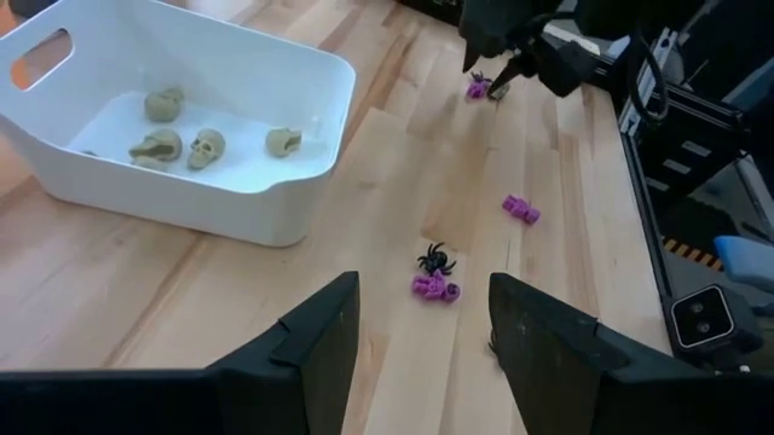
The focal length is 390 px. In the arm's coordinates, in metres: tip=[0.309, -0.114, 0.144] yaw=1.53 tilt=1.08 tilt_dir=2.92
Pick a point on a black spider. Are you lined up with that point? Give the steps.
Black spider: at (435, 257)
Going straight down, the gripper lands at: (322, 419)
Error right in the image: about 0.073 m
Error up in the image: about 0.118 m
Image right, in the arm's axes = (cos(yaw), sin(yaw)) = (cos(1.53), sin(1.53)) = (0.041, 0.999)
Image up, in the arm's axes = (-sin(yaw), cos(yaw)) = (-0.999, 0.041)
Move = error right * image right + error up * image up = 0.073 * (0.041, 0.999) + 0.118 * (-0.999, 0.041) = (-0.115, 0.078) m
Target = tip + move = (0.309, -0.114) + (-0.115, 0.078) = (0.194, -0.036) m
Length of the move = sqrt((-0.115)^2 + 0.078^2) = 0.139 m
Lined up (within 0.02 m)? 0.139 >= 0.02, so no
